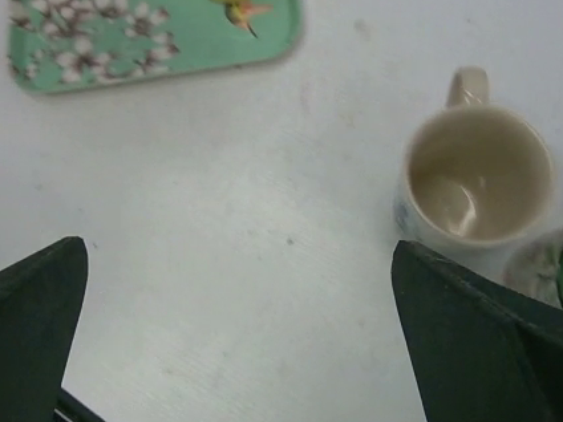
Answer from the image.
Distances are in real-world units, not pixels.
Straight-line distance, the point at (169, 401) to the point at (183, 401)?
The distance is about 0.5 inches.
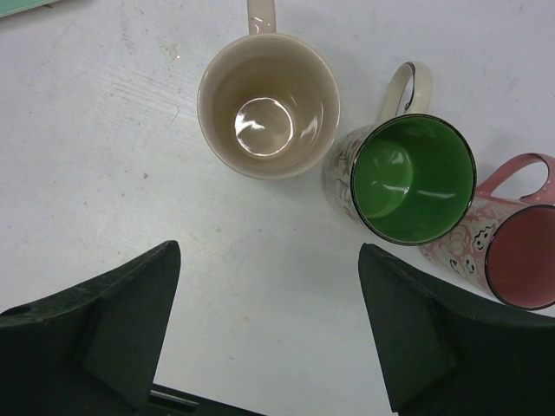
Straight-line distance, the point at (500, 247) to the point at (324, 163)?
The distance is about 6.8 inches.
